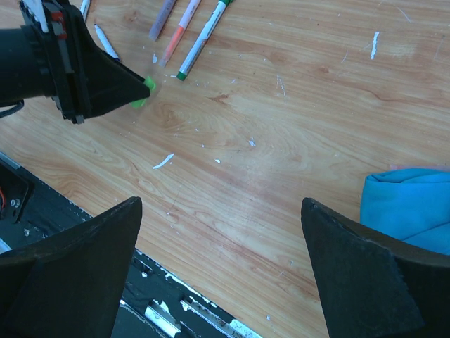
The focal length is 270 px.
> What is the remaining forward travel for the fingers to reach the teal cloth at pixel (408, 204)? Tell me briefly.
2.6 centimetres forward.
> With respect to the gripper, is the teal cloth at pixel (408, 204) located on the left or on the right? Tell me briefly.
Looks like right.
